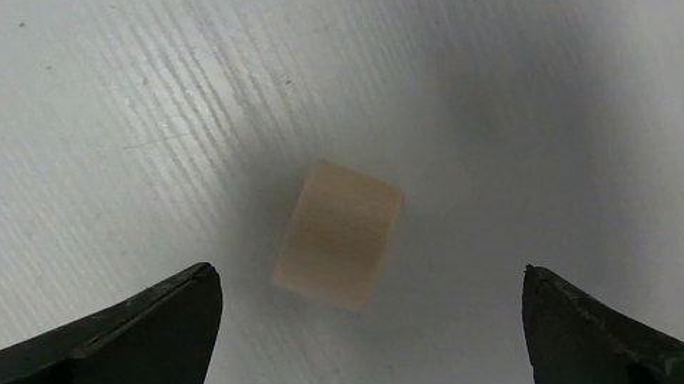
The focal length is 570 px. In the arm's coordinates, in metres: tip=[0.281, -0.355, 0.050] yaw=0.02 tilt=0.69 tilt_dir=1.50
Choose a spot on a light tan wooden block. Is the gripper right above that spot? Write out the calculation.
Light tan wooden block: pixel (347, 211)
Where the gripper would land: (367, 259)
Error right in the picture: about -0.006 m
Error up in the picture: about 0.014 m
Picture right, in the arm's axes = (cos(yaw), sin(yaw)) = (cos(0.02), sin(0.02)) = (1.000, 0.020)
Picture up, in the arm's axes = (-sin(yaw), cos(yaw)) = (-0.020, 1.000)
Move = error right * picture right + error up * picture up = -0.006 * (1.000, 0.020) + 0.014 * (-0.020, 1.000) = (-0.006, 0.014) m
Goal = tip + move = (0.281, -0.355) + (-0.006, 0.014) = (0.275, -0.341) m
Distance to move = sqrt((-0.006)^2 + 0.014^2) = 0.015 m
Lined up (within 0.02 m)? 0.015 < 0.02, so yes
